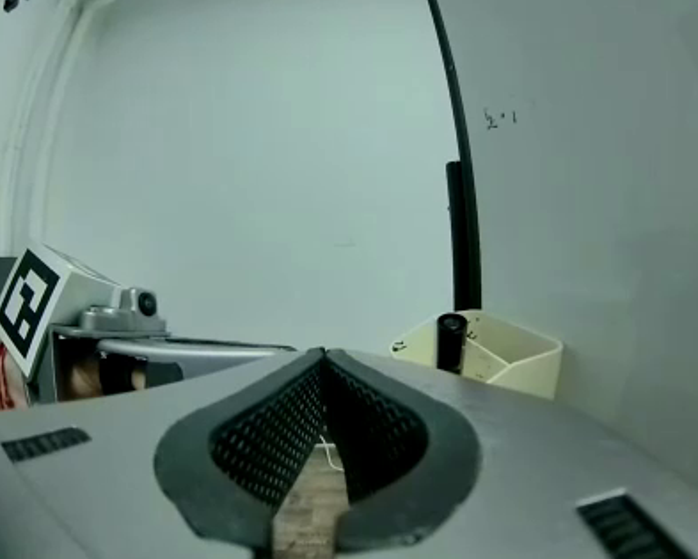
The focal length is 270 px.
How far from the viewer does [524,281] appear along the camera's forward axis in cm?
22.3

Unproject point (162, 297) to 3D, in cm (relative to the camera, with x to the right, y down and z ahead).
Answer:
(-109.9, 15.6, 141.7)

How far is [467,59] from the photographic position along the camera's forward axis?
22.7 centimetres

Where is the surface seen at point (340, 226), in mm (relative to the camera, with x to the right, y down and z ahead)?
(-47, -290, 1460)

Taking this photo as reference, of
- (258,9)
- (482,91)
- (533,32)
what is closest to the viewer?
(533,32)

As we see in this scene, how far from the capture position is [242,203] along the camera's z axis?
1380mm

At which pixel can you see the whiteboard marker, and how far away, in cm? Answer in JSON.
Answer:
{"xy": [450, 339], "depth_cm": 14.7}

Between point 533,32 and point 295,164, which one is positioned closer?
point 533,32

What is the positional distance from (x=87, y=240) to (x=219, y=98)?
50.92 inches

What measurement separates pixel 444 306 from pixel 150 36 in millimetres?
2763

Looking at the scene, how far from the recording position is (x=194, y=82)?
121.5 cm

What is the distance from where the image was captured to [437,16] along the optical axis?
25.1cm

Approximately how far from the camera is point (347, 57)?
130.4 centimetres

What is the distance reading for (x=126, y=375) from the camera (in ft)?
0.399

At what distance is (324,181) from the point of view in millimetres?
1412

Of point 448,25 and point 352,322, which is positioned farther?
point 352,322

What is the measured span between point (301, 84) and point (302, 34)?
40.3cm

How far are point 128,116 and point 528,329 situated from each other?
2.146 metres
